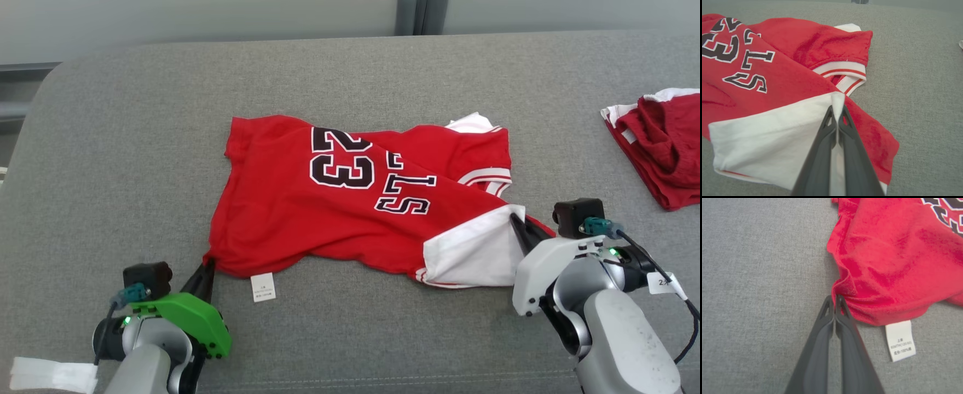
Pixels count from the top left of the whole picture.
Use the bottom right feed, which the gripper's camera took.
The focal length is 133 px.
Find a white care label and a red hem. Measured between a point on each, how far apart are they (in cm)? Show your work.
White care label: at (900, 340), depth ≈ 11.9 cm
Red hem: at (847, 290), depth ≈ 11.7 cm
Gap across the image ≈ 6.7 cm
Depth gap = 11.9 - 11.7 = 0.2 cm
Straight-line distance = sqrt(gap across the image^2 + depth gap^2) = sqrt(6.7^2 + 0.2^2) = 6.7 cm
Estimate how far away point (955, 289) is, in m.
0.14
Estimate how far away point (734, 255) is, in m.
0.13
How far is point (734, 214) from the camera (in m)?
0.16
